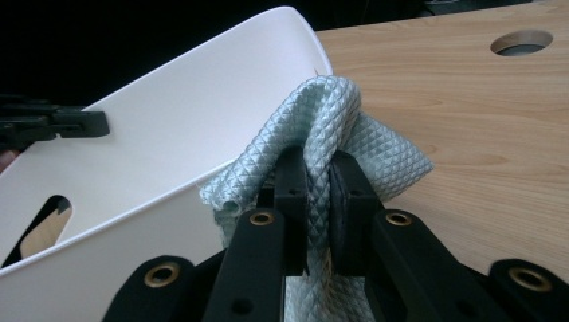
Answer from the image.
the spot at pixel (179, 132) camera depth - 11.1 inches
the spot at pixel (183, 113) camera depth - 10.8 inches
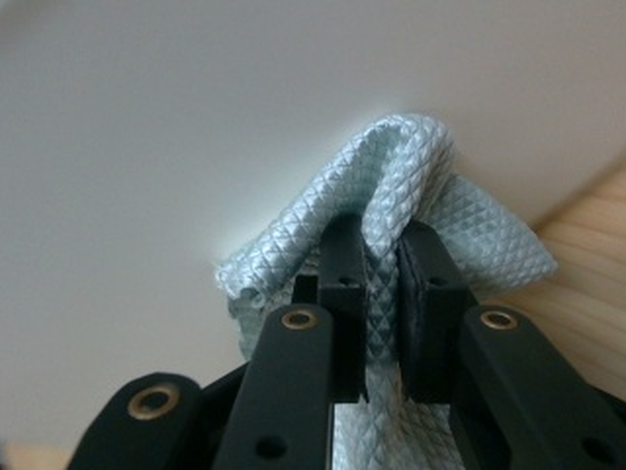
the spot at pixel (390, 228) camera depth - 3.8 inches
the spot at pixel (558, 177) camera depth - 5.8 inches
